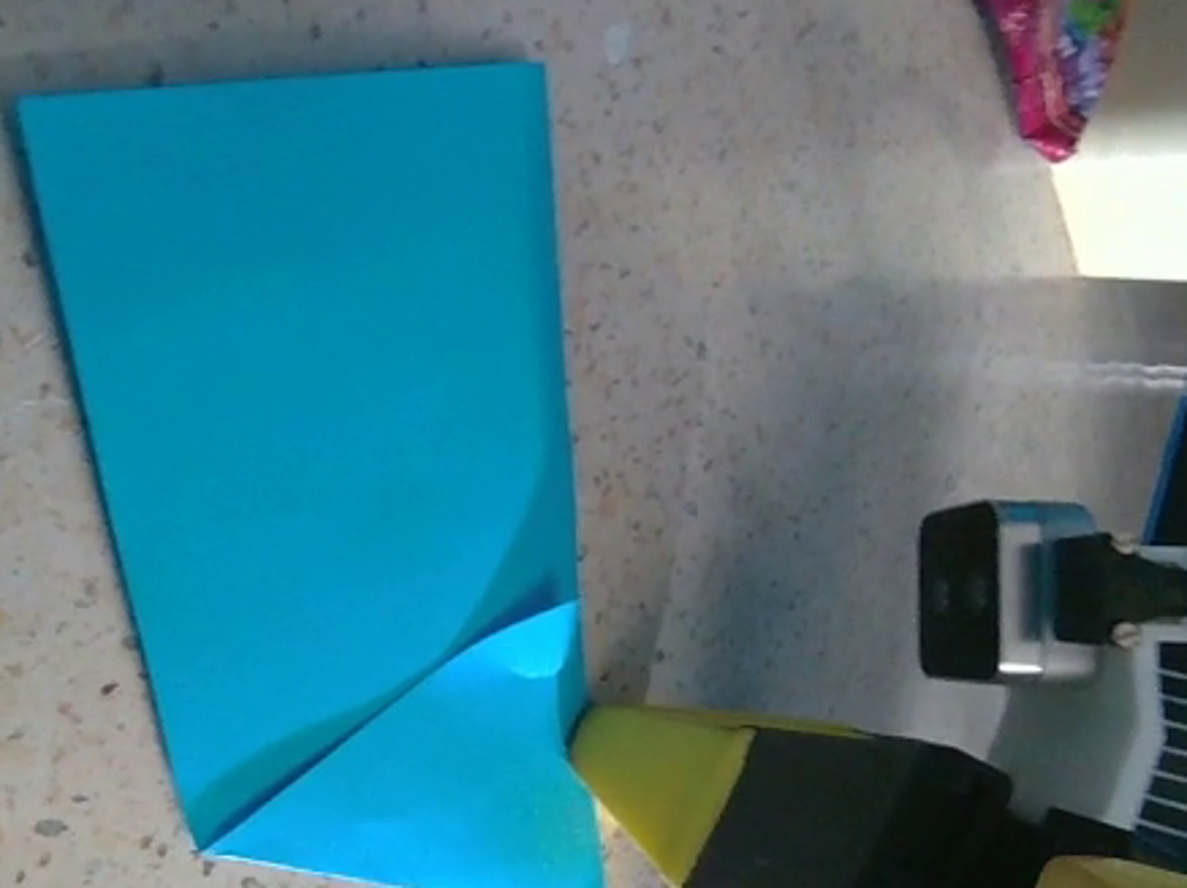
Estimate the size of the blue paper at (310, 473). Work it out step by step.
True size ≈ 13.1 cm
Edge pixels: (280, 79), (342, 875)
Size in the image = √((342 − 280)² + (875 − 79)²) = 798 px
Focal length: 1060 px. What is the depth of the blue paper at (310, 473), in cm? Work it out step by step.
Distance = focal length × true size ÷ size in the image = 1060 × 13.1 ÷ 798 = 17.4 cm
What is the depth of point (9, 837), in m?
0.140
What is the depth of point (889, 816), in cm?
20.9
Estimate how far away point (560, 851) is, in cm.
23.7
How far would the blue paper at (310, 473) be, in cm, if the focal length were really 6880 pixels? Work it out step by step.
Distance = focal length × true size ÷ size in the image = 6880 × 13.1 ÷ 798 = 112.9 cm
